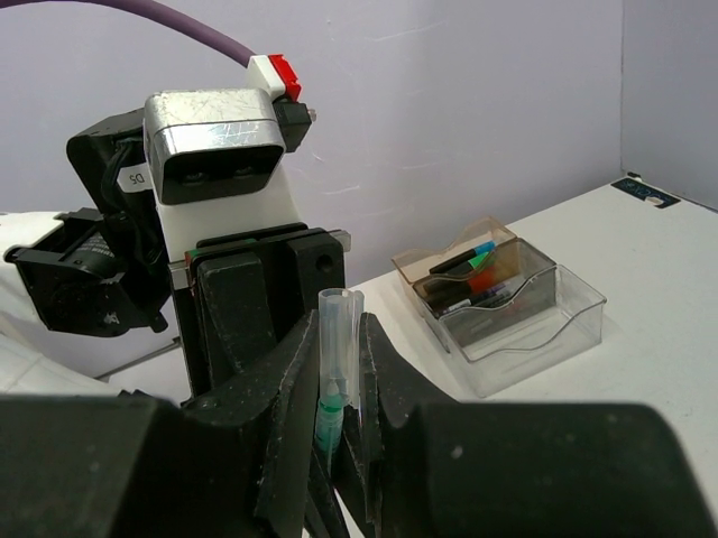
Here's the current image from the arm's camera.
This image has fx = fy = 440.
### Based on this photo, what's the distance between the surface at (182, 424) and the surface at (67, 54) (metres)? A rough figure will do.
0.64 metres

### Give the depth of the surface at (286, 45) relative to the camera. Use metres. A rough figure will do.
0.57 metres

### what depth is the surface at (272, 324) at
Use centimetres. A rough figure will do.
17 centimetres

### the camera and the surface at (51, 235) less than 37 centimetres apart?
yes

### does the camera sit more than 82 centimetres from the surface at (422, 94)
no

